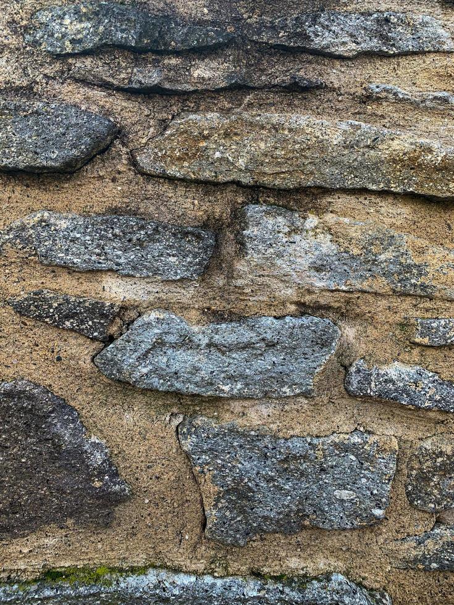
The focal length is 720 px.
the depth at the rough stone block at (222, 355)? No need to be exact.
935 mm
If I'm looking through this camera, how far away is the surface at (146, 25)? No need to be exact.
900 mm
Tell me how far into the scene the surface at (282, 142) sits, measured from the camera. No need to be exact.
916 mm
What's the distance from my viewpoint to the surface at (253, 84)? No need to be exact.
918 mm
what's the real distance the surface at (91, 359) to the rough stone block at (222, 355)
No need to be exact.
171 mm
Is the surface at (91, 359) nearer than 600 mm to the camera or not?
Nope
